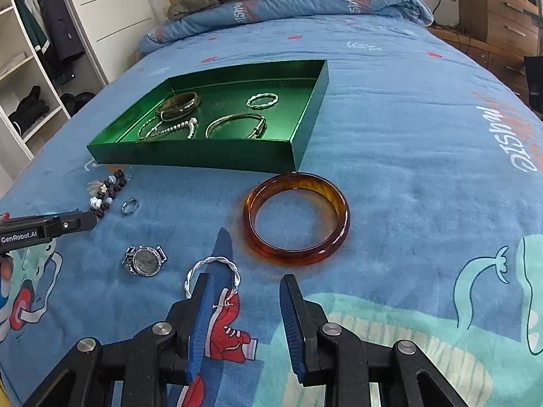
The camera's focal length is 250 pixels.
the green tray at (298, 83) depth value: 33.0 cm
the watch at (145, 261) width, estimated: 2.3 cm
